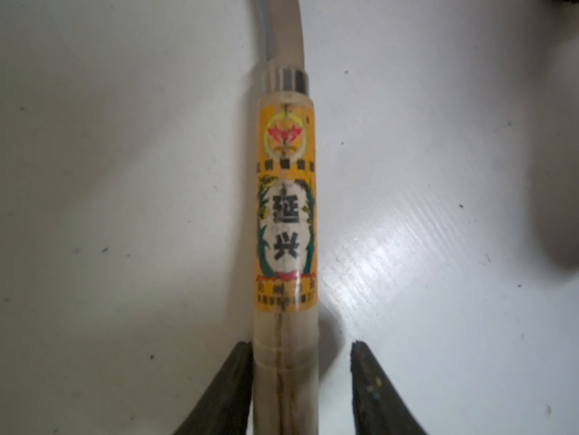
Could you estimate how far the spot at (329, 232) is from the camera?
0.100 m.

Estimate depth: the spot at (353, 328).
0.105 m.

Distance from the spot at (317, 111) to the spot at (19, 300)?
0.122 m.

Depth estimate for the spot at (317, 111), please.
0.096 m.

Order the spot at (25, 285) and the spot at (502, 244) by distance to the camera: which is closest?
The spot at (25, 285).

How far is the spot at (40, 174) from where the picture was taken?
0.086 m.

